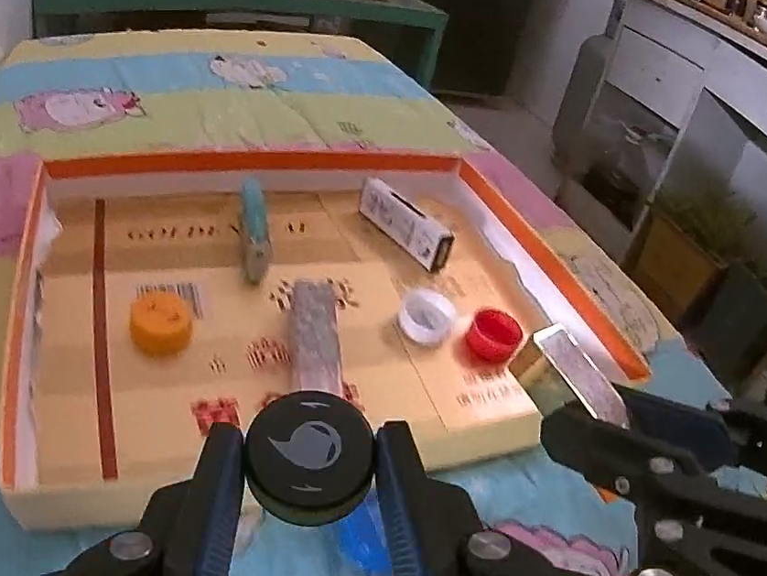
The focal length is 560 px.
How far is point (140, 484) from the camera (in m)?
0.17
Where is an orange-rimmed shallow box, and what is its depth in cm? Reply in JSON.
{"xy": [102, 423], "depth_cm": 21.9}
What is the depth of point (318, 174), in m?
0.38
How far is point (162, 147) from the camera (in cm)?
41.4
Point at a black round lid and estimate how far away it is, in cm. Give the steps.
Location: (310, 448)
Opposite edges: (308, 391), (308, 525)
Apparent size = 525 − 391 = 134 px
Real size ≈ 3.0 cm
Depth = focal length × real size ÷ apparent size = 560 × 3.0 ÷ 134 = 12.5 cm
